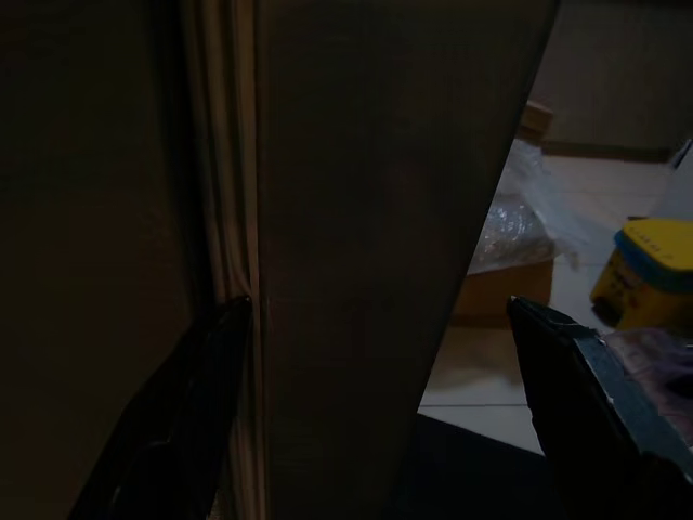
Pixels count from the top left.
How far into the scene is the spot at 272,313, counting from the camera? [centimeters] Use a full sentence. The depth of the spot at 272,313 is 10.8 cm.
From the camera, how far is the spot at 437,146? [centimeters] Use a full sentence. The spot at 437,146 has a depth from the camera of 8.5 cm.
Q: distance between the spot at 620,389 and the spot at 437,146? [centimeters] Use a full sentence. The vector from the spot at 620,389 to the spot at 437,146 has a length of 5.3 cm.
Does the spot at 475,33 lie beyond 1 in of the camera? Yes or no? yes
